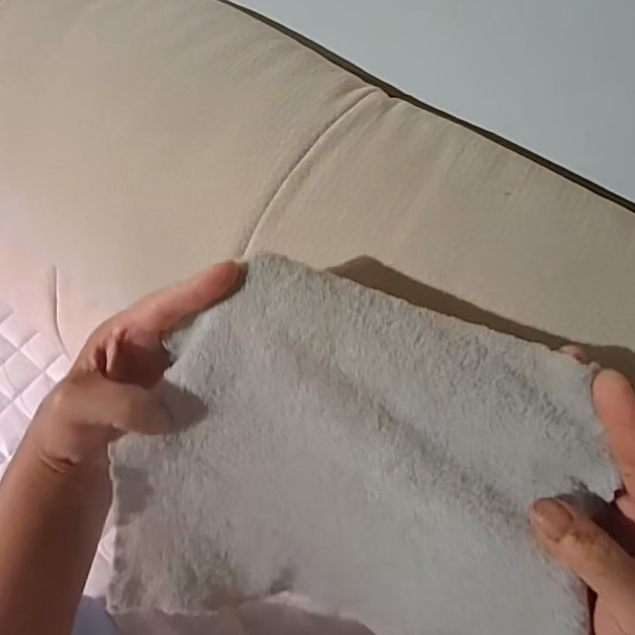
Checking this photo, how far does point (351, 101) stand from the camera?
36.5 cm

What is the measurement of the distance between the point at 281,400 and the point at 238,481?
0.058 m

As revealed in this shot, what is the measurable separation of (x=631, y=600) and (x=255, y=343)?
0.204 metres

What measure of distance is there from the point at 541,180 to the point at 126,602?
36.0 cm

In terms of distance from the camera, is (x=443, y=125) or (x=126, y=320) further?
(x=443, y=125)

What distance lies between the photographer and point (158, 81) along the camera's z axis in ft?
1.240

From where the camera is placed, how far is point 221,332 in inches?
11.45

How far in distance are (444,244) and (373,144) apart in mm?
87

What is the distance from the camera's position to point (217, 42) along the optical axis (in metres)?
0.386

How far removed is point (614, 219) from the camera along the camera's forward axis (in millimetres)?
324

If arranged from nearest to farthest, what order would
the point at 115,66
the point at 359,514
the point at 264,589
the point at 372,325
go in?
the point at 372,325 < the point at 359,514 < the point at 264,589 < the point at 115,66

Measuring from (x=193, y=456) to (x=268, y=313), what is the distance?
0.303ft

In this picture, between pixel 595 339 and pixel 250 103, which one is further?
pixel 250 103

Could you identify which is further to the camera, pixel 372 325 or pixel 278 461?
pixel 278 461

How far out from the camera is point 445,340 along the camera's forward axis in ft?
0.897

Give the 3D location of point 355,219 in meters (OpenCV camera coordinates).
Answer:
(0.024, -0.063, 0.330)

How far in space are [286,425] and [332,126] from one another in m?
0.200

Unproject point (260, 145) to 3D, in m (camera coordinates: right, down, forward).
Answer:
(-0.039, -0.118, 0.349)

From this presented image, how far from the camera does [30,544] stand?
310mm

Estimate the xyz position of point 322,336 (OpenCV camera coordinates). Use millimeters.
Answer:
(2, 9, 283)

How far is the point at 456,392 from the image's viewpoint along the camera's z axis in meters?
0.271

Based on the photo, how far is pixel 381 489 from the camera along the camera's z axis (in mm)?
288

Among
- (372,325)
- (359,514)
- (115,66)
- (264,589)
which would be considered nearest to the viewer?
(372,325)
